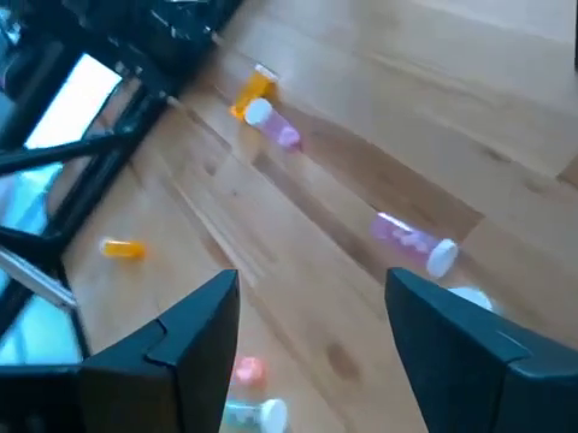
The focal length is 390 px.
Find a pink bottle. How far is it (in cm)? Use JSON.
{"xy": [434, 251], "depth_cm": 27.9}
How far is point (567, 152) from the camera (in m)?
0.261
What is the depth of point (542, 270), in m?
0.248
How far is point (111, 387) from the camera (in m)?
0.038
